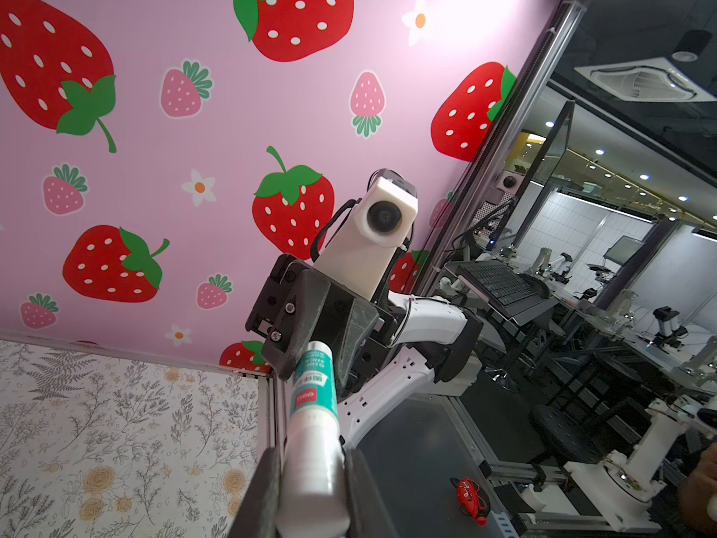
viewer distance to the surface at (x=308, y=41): 0.520 m
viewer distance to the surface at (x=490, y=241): 0.574 m
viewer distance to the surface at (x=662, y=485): 0.783 m
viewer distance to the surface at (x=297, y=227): 0.644 m
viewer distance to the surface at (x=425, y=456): 0.714 m
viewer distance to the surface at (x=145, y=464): 0.454 m
